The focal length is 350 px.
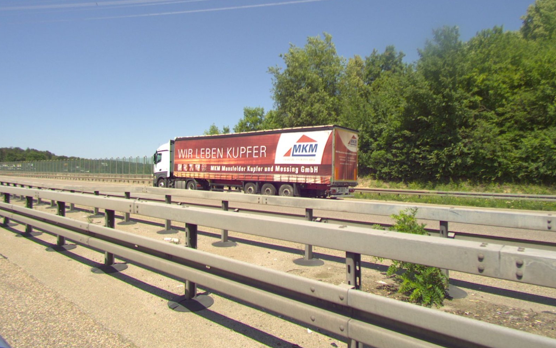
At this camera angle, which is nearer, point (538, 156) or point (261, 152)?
point (261, 152)

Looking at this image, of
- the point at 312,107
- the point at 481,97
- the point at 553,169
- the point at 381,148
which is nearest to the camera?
the point at 381,148

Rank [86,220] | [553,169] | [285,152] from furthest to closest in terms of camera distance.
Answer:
[553,169] → [285,152] → [86,220]

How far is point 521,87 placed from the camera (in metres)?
22.9

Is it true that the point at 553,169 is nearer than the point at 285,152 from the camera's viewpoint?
No

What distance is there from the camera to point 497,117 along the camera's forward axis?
24.2 meters

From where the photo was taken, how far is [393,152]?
58.6 ft

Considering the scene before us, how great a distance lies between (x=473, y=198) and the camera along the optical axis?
804 inches

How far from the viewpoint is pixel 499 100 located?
24.1 meters

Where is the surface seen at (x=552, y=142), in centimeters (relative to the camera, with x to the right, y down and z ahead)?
(1602, -183, 2099)

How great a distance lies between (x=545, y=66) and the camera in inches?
861

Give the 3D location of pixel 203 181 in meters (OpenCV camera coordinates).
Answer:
(-5.55, 0.50, 25.89)

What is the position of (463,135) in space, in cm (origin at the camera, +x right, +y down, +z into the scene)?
(1256, -255, 2409)

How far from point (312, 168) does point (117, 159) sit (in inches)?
1658

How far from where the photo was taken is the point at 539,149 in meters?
22.1

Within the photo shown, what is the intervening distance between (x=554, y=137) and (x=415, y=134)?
26.2 feet

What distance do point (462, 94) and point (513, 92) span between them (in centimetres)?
410

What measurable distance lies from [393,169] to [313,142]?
4186 mm

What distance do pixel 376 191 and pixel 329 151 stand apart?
9.45 ft

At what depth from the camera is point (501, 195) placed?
19.8 meters

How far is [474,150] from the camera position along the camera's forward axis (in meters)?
23.4

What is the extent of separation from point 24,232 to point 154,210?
9.32 ft
